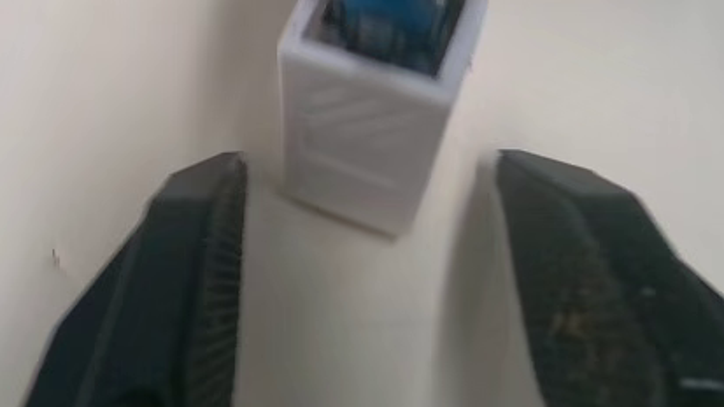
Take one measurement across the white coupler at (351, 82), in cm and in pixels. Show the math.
Real size ≈ 2.0 cm
Opposite edges: (277, 56), (449, 118)
Size in pixels = sqrt((449 - 277)^2 + (118 - 56)^2) = 183 px
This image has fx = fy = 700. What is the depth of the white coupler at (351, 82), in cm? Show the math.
Depth = focal length * real size / size in pixels = 700 * 2.0 / 183 = 7.7 cm
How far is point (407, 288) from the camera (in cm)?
9.9
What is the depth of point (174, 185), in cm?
9.2
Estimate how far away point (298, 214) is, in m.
0.102
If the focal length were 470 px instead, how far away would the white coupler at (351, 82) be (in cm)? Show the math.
Depth = focal length * real size / size in pixels = 470 * 2.0 / 183 = 5.1 cm
